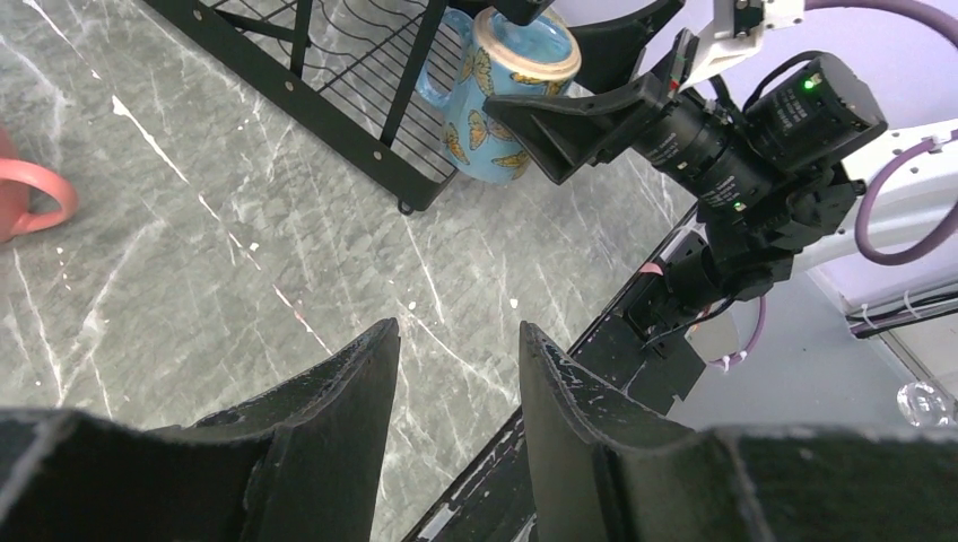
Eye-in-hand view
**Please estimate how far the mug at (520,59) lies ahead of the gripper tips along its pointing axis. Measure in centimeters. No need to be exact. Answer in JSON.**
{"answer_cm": 24}

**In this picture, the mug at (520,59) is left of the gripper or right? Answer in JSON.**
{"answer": "right"}

